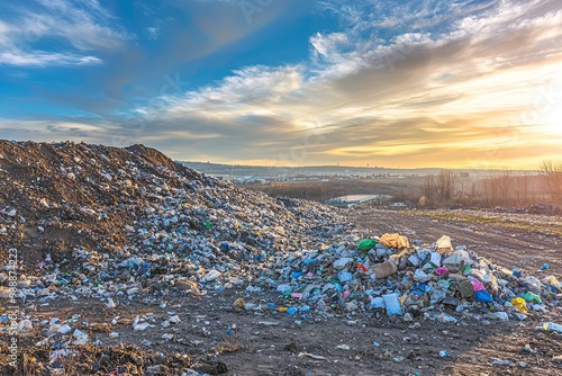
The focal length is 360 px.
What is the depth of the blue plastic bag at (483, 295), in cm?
557.4
